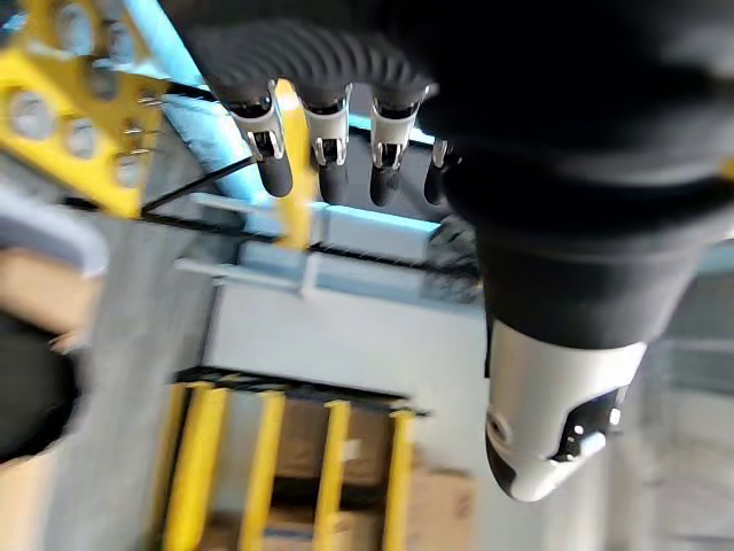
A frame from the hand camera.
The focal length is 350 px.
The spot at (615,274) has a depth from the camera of 63 mm.
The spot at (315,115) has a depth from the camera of 128 mm.
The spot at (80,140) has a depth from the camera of 674 mm.
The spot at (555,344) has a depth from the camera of 76 mm.
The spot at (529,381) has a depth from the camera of 85 mm.
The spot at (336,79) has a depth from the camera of 80 mm.
